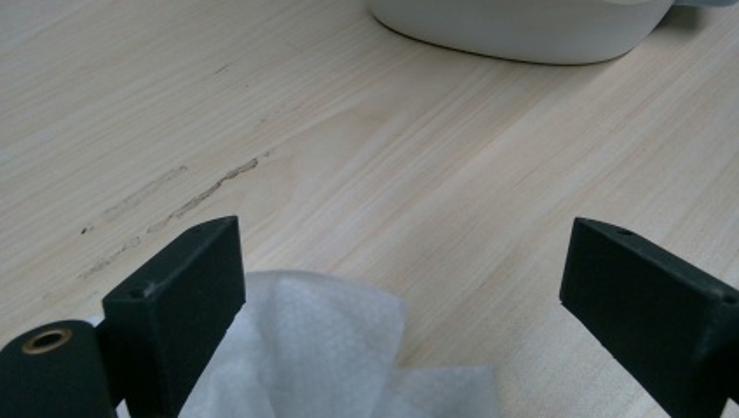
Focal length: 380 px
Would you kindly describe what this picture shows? A gripper's two dark fingers are open above a light wood-grain table with dark marks on it, a white tissue lies near the left finger, and part of a pale, rounded object is at the top.
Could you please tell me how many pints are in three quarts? Six pints.
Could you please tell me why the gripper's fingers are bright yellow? They're actually black, not yellow.
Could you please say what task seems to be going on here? Possibly picking up a tissue or wiping the table.
How much distance lies between the point at <361, 185> and the soft tissue at pixel <305, 349>, point to point? (in m) 0.082 m
Depth to the point at <227, 213>, please. (in m) 0.178 m
Quick one: depth of the point at <384, 182>? (in m) 0.180 m
